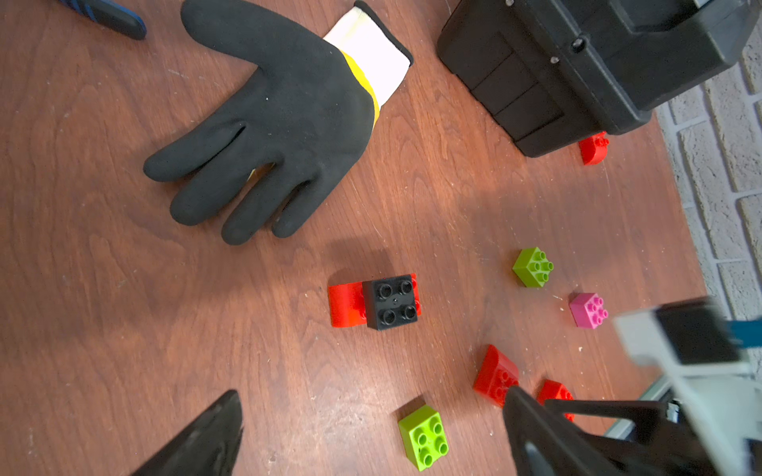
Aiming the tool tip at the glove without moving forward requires 2 in left and 3 in up.
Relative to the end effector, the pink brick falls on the right.
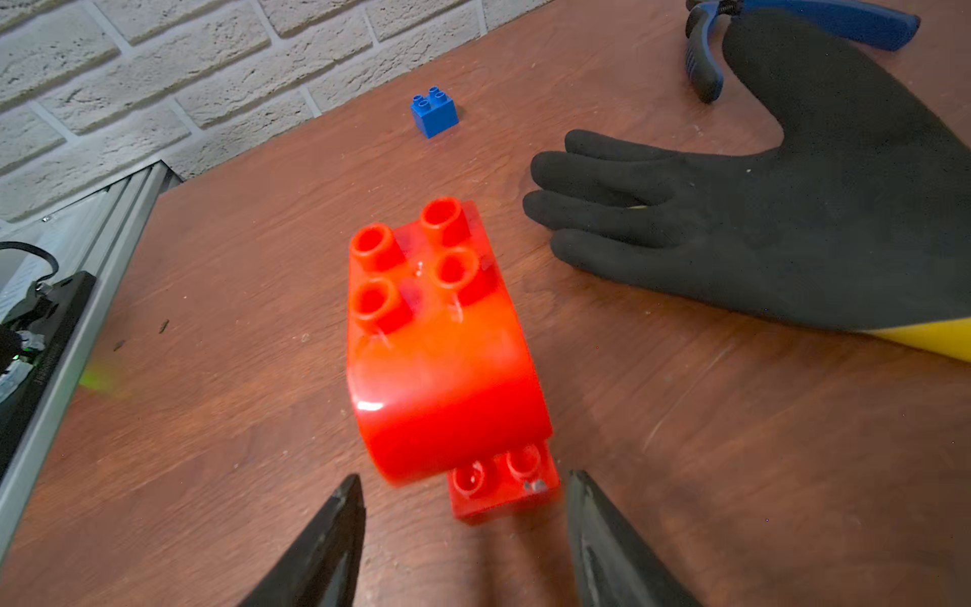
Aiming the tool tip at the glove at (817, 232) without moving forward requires 5 in right and 2 in up.
